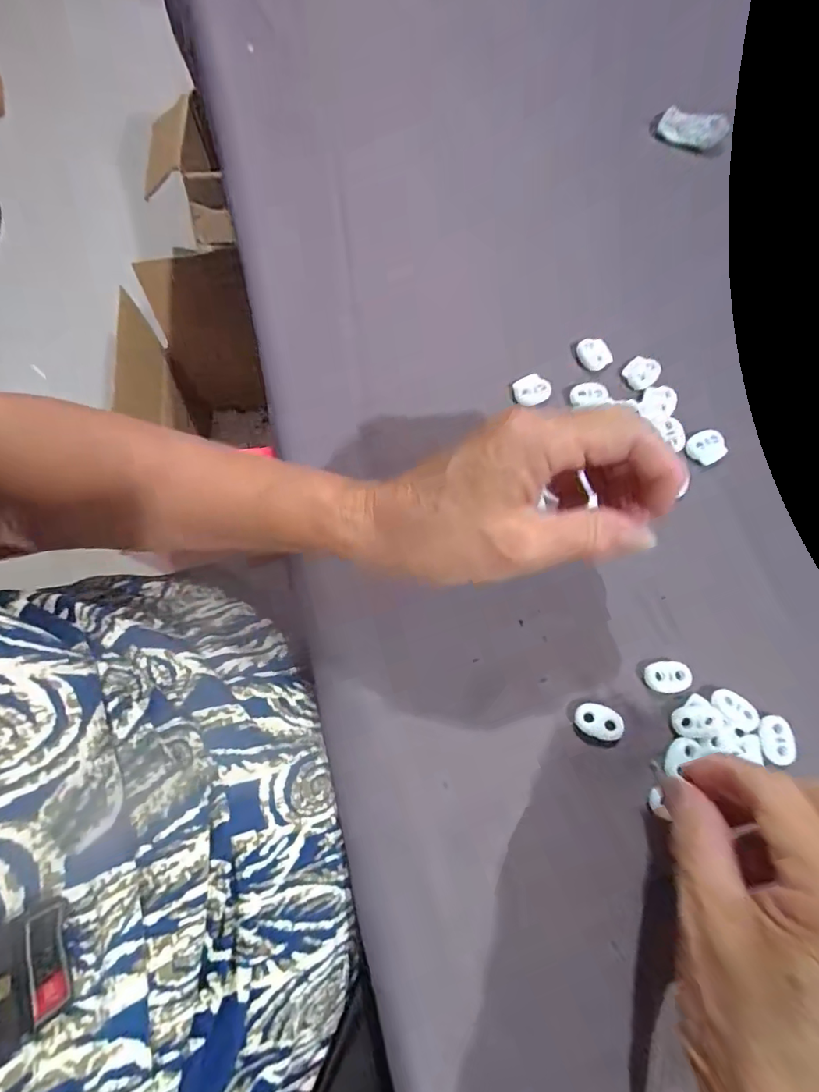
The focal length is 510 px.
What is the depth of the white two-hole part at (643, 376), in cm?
31.1
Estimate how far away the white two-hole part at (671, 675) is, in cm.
25.5
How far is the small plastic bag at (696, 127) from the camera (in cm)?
37.6
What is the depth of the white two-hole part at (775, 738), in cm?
24.3
